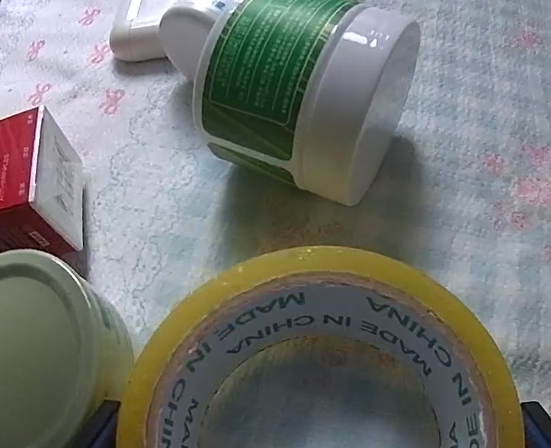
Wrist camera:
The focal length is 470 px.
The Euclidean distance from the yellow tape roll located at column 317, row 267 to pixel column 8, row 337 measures 92 millimetres.
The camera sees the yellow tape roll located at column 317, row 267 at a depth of 113 millimetres.
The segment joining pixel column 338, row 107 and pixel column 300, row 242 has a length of 56 millimetres.
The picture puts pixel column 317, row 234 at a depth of 165 millimetres.
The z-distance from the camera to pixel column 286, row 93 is 128 millimetres.
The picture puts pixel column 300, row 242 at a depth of 165 millimetres.
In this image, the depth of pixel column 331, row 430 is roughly 131 millimetres.
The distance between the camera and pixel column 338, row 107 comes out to 124 millimetres.
